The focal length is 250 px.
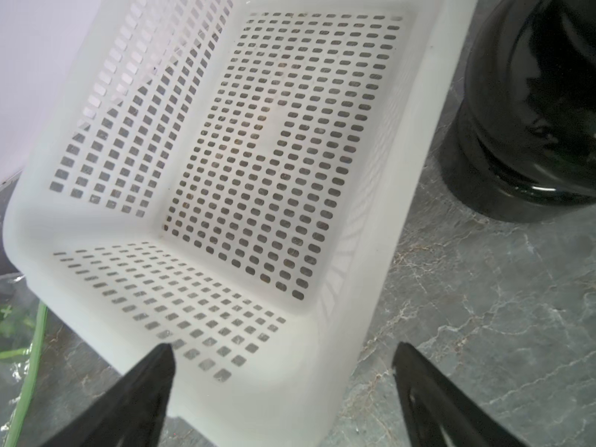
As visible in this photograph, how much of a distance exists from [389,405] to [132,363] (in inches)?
6.58

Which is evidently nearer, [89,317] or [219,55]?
[89,317]

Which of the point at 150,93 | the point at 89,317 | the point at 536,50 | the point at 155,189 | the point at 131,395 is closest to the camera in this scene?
the point at 131,395

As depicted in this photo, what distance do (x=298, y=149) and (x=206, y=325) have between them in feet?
0.523

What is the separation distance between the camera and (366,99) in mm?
220

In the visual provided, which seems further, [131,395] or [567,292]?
[567,292]

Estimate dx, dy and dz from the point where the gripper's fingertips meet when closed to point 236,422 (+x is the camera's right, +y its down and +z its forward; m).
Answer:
(-0.020, 0.030, 0.010)

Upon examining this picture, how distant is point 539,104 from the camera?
105mm

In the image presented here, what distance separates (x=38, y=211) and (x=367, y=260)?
251 mm

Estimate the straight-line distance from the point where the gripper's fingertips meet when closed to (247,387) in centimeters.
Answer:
4.6

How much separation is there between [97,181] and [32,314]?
0.157 metres

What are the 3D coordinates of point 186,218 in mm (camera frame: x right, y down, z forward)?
(-116, -6, 253)

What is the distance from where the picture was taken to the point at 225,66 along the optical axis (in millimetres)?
271

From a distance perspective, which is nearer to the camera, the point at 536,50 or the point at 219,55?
the point at 536,50

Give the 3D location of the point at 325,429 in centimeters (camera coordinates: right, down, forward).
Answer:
(1.1, 7.9, 10.7)

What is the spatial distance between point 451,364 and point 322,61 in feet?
0.833

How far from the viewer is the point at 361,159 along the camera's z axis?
8.28 inches

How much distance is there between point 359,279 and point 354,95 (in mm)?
171

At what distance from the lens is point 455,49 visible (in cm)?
11.6

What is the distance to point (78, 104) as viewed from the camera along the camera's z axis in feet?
0.630

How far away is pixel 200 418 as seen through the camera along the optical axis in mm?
106

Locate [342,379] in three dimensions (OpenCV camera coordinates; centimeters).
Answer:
(1.9, 6.2, 11.2)

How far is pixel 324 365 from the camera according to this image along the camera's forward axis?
0.112 m

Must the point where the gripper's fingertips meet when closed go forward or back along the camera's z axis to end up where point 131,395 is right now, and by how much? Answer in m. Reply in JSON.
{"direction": "back", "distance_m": 0.028}

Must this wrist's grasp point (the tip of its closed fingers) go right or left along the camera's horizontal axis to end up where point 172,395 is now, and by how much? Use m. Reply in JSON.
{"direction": "left", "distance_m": 0.051}

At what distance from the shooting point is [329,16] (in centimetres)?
25.2

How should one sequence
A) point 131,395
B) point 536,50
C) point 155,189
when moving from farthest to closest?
point 155,189
point 536,50
point 131,395
